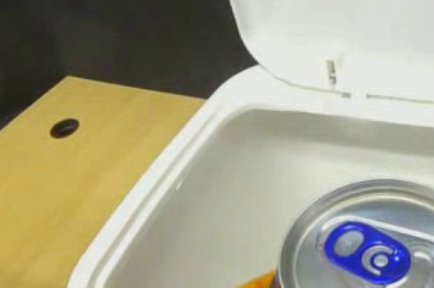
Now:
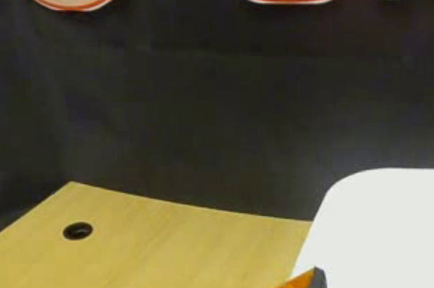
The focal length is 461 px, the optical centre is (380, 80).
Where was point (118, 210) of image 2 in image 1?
[106, 104]
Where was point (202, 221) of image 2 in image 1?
[187, 114]
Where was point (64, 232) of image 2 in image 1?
[51, 131]
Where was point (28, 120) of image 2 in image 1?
[22, 22]
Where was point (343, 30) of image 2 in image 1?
out of view
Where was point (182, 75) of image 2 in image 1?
out of view
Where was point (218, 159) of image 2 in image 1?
[195, 48]
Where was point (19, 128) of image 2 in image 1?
[15, 32]
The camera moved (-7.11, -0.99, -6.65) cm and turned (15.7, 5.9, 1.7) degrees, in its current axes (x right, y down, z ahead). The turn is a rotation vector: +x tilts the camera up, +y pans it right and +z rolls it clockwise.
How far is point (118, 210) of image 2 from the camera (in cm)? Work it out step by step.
Match in image 1: (106, 104)
Lens distortion: too large to triangulate
Depth ≈ 62.0 cm
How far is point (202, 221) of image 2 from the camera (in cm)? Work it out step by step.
Match in image 1: (187, 114)
Lens distortion: too large to triangulate
Depth ≈ 61.5 cm
